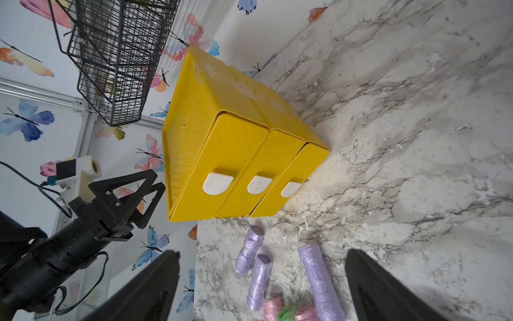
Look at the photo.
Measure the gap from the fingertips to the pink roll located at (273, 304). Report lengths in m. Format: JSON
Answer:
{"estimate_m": 0.330}
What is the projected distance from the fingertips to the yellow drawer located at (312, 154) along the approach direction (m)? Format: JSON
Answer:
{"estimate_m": 0.214}
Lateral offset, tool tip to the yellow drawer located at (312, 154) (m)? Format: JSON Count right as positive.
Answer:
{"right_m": 0.091}
